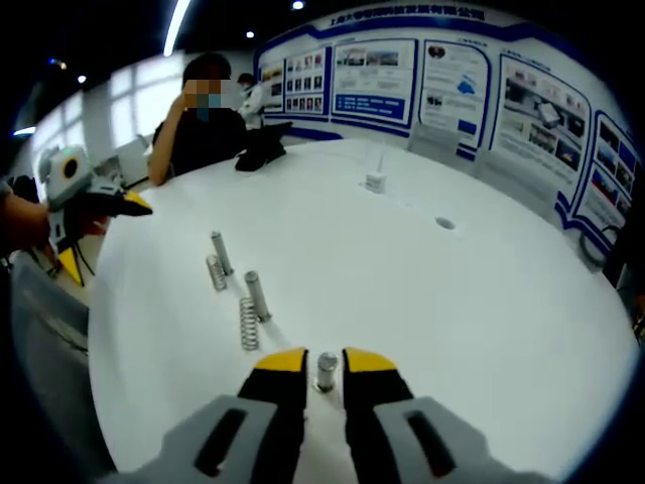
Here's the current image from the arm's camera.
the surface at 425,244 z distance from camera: 301 millimeters
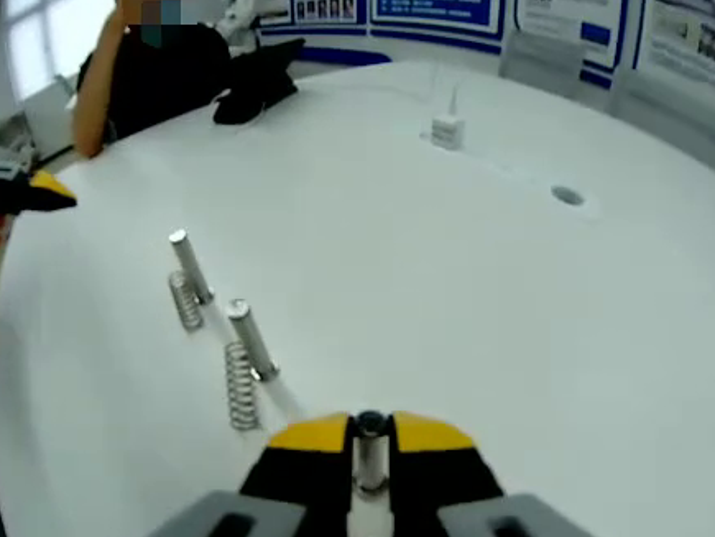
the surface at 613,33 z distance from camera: 1105 millimeters
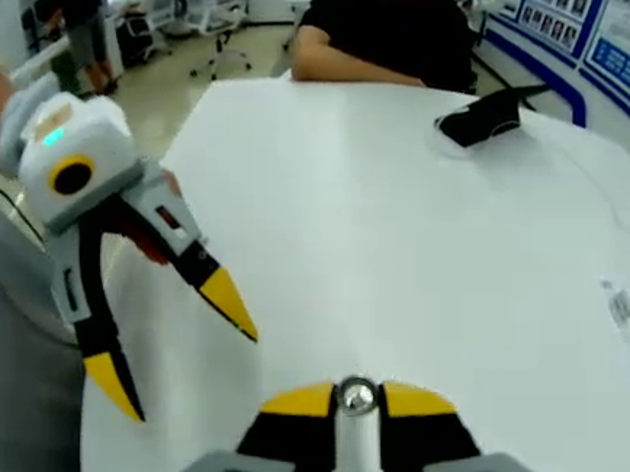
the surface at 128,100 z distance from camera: 2223 millimeters
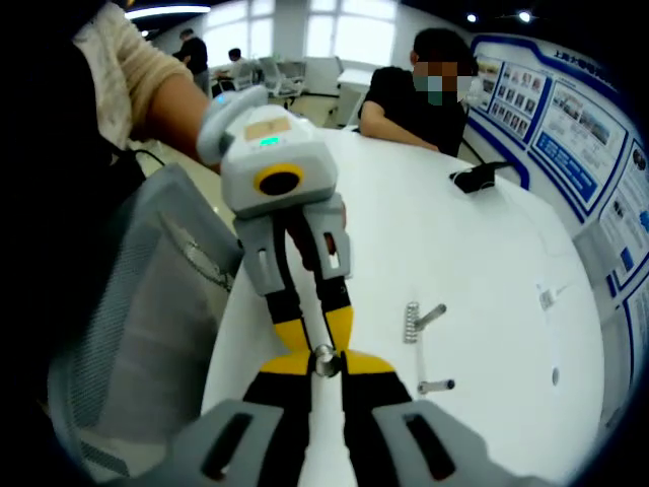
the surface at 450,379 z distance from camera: 152 millimeters
